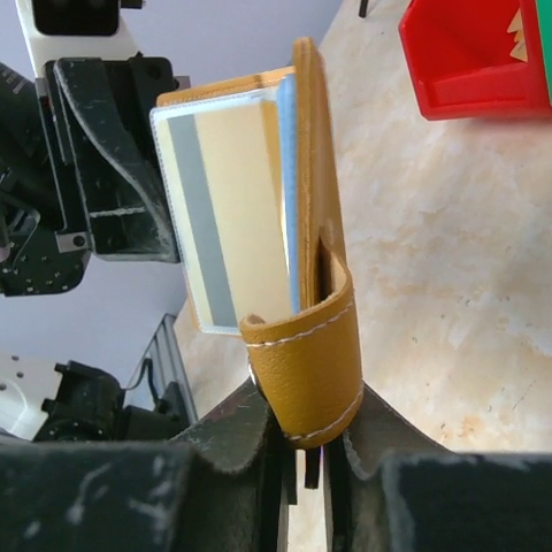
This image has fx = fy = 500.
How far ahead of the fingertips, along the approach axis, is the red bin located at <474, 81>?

around 20.8 cm

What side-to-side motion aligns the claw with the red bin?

right 9.7 cm

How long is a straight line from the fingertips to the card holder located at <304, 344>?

around 6.7 cm

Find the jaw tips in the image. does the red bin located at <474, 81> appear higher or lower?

higher

